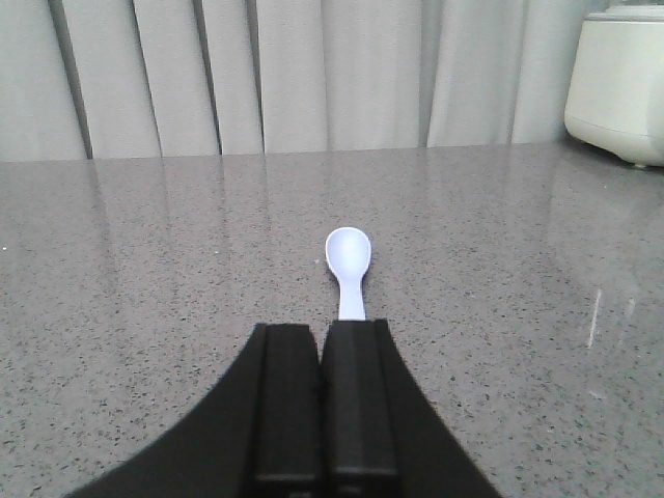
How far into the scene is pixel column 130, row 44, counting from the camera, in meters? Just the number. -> 0.654
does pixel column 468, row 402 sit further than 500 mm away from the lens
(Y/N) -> N.
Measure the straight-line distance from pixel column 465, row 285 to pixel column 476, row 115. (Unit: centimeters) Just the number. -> 42.2
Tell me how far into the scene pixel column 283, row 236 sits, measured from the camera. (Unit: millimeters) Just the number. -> 468
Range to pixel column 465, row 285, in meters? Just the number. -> 0.379
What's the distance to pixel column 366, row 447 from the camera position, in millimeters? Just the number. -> 72
